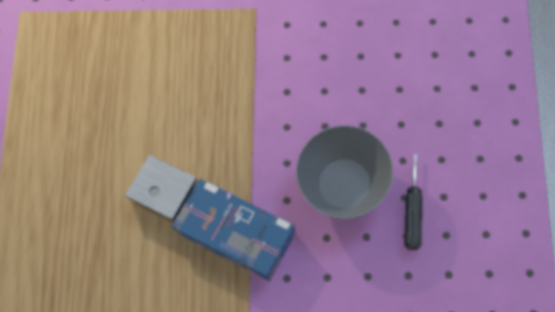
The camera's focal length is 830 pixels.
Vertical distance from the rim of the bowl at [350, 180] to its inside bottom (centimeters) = 5
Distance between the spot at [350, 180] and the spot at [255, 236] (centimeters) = 13
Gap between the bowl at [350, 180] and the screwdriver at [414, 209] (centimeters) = 3
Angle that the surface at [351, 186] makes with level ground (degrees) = 0
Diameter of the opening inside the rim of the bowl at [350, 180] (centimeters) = 11
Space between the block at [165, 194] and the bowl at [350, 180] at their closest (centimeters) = 12
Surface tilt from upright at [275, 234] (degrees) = 90
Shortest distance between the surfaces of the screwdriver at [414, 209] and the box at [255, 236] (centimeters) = 12
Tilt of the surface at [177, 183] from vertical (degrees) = 90
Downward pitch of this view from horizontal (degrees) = 71
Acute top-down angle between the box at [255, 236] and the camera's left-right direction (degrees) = 28
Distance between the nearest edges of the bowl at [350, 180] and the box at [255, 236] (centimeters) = 3
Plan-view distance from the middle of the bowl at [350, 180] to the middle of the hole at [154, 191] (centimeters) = 22
